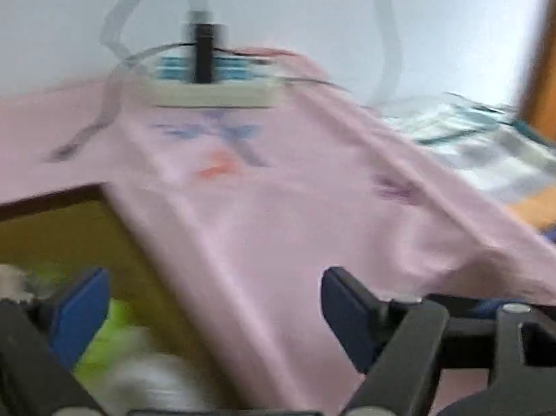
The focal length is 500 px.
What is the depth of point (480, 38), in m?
1.056
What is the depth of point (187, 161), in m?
0.511
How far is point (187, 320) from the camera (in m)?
0.218
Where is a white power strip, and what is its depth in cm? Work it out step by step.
Position in the image: (245, 82)
Endpoints: (143, 81), (279, 82)
Span in pixels = √((279 − 143)² + (82 − 81)²) = 136 px
True span ≈ 16.7 cm
Depth = focal length × true span / span in pixels = 500 × 16.7 / 136 = 61.4 cm
